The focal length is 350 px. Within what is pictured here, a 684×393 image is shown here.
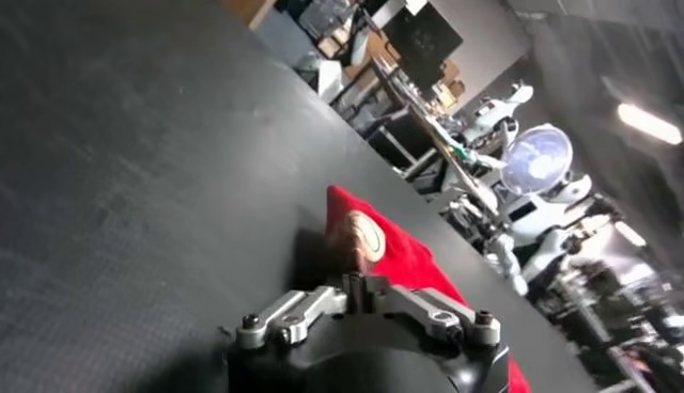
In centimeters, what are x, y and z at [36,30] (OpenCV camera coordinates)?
(-16.6, -9.1, 18.9)

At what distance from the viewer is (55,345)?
0.110 meters

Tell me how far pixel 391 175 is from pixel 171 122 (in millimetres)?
414

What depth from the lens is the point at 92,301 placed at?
4.96 inches

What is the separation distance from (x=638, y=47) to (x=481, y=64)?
223.7cm

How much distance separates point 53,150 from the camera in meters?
0.151

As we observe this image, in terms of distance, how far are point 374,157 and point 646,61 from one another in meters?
6.579

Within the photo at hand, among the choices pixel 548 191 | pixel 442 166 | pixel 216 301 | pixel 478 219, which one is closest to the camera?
pixel 216 301

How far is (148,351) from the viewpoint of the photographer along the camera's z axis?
130mm

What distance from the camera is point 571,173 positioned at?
204.7 centimetres

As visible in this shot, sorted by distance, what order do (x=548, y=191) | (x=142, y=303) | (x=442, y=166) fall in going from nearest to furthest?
(x=142, y=303) < (x=548, y=191) < (x=442, y=166)

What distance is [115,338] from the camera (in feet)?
0.408

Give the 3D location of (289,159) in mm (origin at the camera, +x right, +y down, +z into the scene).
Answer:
(-51, -36, 331)

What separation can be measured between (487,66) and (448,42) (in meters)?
5.066

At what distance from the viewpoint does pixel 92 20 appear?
23.3 cm

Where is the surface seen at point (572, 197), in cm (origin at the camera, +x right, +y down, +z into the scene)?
(128.3, -0.4, 195.1)

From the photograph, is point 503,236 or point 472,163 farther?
point 472,163

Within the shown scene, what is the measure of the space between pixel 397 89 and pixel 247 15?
171.0 centimetres

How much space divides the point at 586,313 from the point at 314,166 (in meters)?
3.679

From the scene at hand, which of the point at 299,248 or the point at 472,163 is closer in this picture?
the point at 299,248

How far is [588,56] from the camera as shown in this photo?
5.842 metres

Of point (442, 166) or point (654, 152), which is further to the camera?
point (654, 152)

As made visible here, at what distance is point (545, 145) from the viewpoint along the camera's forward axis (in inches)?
65.88
